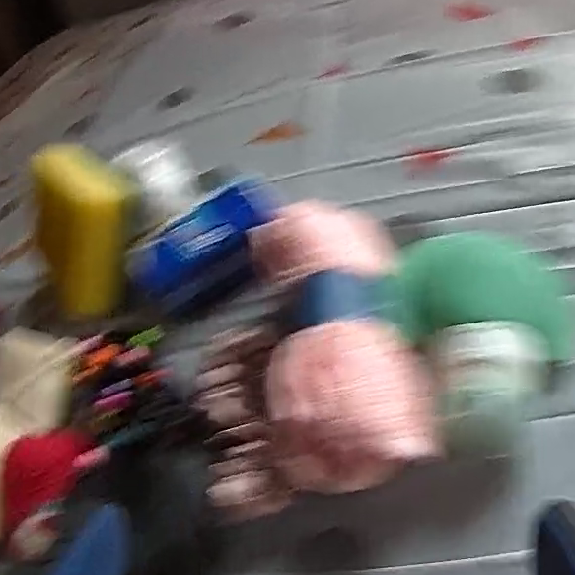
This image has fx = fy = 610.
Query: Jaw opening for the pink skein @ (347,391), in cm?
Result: 5.5
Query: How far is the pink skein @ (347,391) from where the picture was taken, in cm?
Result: 18.9
